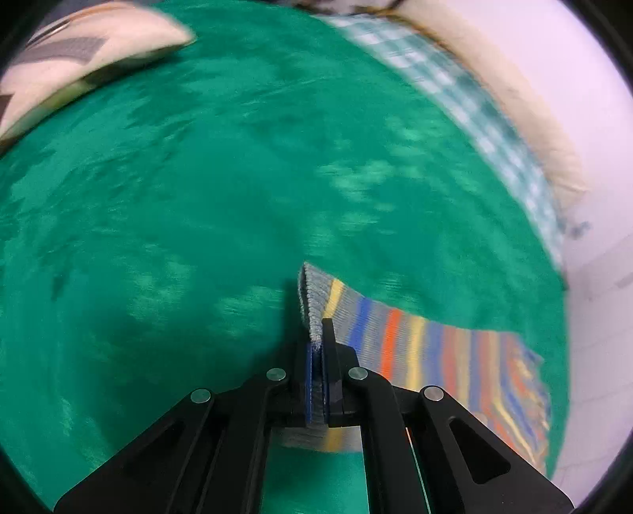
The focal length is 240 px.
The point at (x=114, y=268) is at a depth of 9.9 cm.
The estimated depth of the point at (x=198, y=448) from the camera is 4.8 cm.
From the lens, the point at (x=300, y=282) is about 14.2 cm away.
